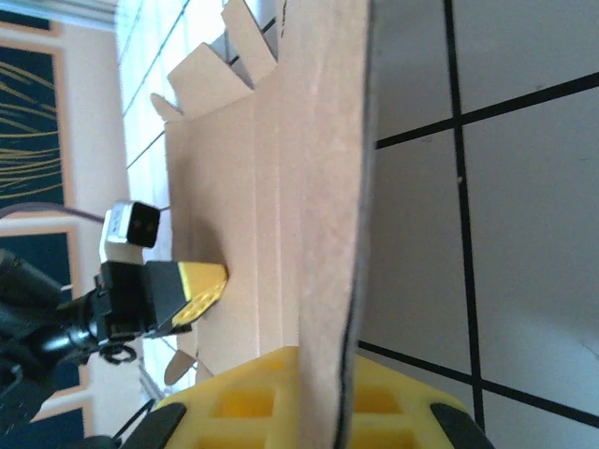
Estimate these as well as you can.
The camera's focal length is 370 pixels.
Identify whichever of the spot at (556, 329) and the spot at (68, 195) lies farther from the camera. Answer in a sentence.
The spot at (68, 195) is the farther one.

Calculate the distance from the spot at (571, 362) to the spot at (163, 413). Tell me briefly.
Roughly 118 millimeters.

From the spot at (524, 324), how far is the spot at (48, 401)? Tell me briefly.
About 845 millimeters.

Tell me which of the spot at (48, 401) and the spot at (163, 413) is more distant from the lens. Tell me briefly.
Probably the spot at (48, 401).

Less than 100 millimeters from the camera: is that where the spot at (213, 211) is? True or false?
False

At what distance from the camera does the spot at (571, 362) appear? Answer in a sentence.
Its depth is about 112 millimeters.

I'm wondering how far the spot at (68, 195) is from the spot at (556, 329). Tell me briefly.
roughly 808 millimeters

